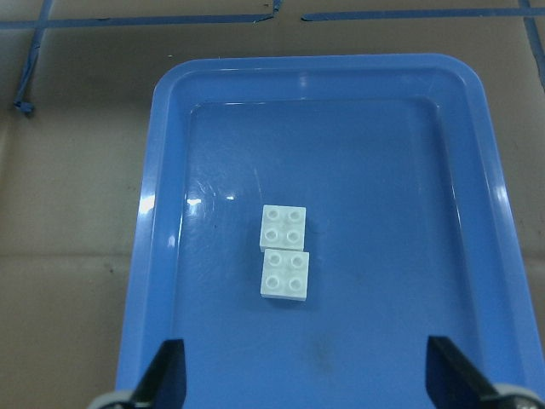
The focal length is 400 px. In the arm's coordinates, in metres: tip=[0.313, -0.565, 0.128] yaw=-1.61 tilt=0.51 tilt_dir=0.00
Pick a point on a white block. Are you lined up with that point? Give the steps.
White block: at (284, 279)
Where the gripper would land: (297, 356)
Error right in the picture: about -0.007 m
Error up in the picture: about 0.051 m
Picture right, in the arm's axes = (cos(yaw), sin(yaw)) = (cos(-1.61), sin(-1.61)) = (-0.039, -0.999)
Picture up, in the arm's axes = (-sin(yaw), cos(yaw)) = (0.999, -0.039)
Move = error right * picture right + error up * picture up = -0.007 * (-0.039, -0.999) + 0.051 * (0.999, -0.039) = (0.051, 0.005) m
New position = tip + move = (0.313, -0.565) + (0.051, 0.005) = (0.364, -0.560) m
Distance to move = sqrt(0.051^2 + 0.005^2) = 0.051 m
Lined up (within 0.02 m)? 0.051 >= 0.02, so no
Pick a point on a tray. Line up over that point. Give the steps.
Tray: at (377, 142)
Where the gripper would land: (297, 356)
Error right in the picture: about 0.073 m
Error up in the picture: about 0.166 m
Picture right, in the arm's axes = (cos(yaw), sin(yaw)) = (cos(-1.61), sin(-1.61)) = (-0.039, -0.999)
Picture up, in the arm's axes = (-sin(yaw), cos(yaw)) = (0.999, -0.039)
Move = error right * picture right + error up * picture up = 0.073 * (-0.039, -0.999) + 0.166 * (0.999, -0.039) = (0.163, -0.079) m
New position = tip + move = (0.313, -0.565) + (0.163, -0.079) = (0.476, -0.644) m
Distance to move = sqrt(0.163^2 + (-0.079)^2) = 0.181 m
Lined up before moving (within 0.02 m)? 0.181 >= 0.02, so no
